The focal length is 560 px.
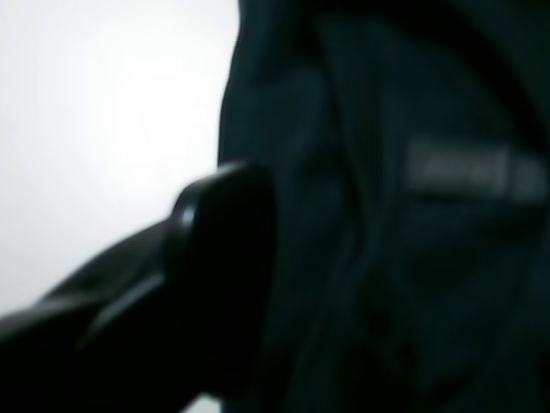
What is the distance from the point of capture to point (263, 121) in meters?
0.201

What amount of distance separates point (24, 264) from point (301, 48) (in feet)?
0.374

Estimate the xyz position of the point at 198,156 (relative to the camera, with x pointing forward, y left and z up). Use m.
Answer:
(0.210, 0.024, 0.017)

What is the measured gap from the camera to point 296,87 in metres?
0.206

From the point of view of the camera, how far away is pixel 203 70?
8.72 inches

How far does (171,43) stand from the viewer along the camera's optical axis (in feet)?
0.738

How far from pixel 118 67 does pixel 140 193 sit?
48mm

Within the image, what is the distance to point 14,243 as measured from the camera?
196 millimetres

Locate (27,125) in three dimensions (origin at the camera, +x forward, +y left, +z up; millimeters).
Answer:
(211, 77, 26)

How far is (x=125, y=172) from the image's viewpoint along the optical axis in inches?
8.11

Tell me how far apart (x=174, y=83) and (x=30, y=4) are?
0.055 meters

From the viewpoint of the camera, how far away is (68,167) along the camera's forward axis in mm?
206

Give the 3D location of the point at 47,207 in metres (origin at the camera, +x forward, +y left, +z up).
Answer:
(0.201, 0.068, -0.001)

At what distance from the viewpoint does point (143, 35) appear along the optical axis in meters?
0.225

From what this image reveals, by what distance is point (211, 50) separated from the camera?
0.737 feet
